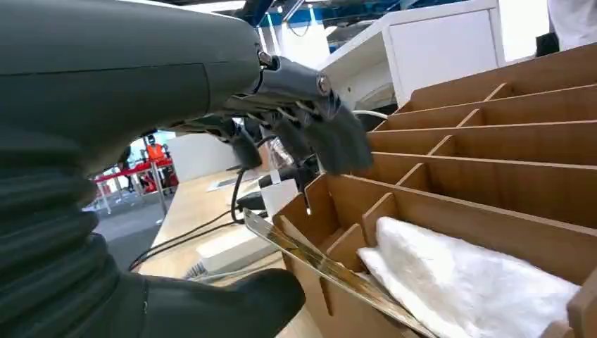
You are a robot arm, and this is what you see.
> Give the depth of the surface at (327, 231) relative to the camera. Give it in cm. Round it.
25 cm.
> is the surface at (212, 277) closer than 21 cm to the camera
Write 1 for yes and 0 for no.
0
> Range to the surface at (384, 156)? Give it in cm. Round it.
It's 20 cm away.
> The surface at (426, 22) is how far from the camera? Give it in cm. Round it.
The camera is 41 cm from the surface at (426, 22).
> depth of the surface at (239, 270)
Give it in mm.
About 318 mm.
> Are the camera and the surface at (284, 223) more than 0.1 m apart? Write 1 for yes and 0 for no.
1
